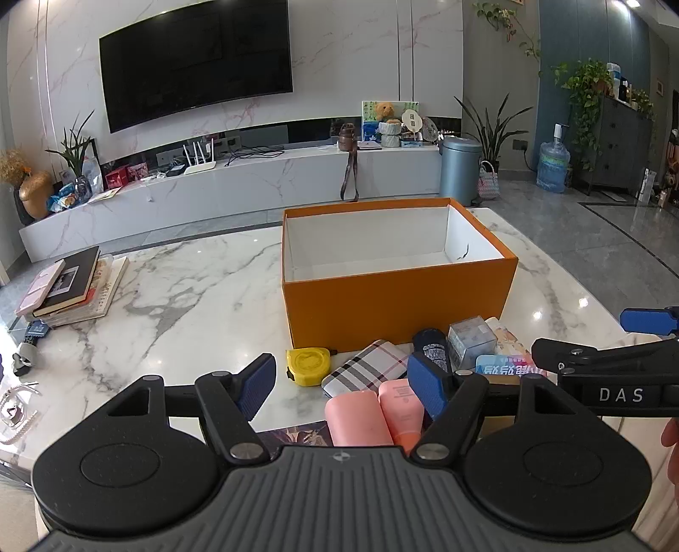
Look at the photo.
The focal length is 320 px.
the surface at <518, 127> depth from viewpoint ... 6.6 feet.
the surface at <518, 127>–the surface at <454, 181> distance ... 3.3 feet.
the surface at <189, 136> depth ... 5.6 feet.
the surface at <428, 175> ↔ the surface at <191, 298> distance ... 5.8 feet.
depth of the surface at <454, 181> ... 5.7 feet.
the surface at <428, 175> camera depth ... 6.2 feet.
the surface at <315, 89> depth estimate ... 5.6 feet.
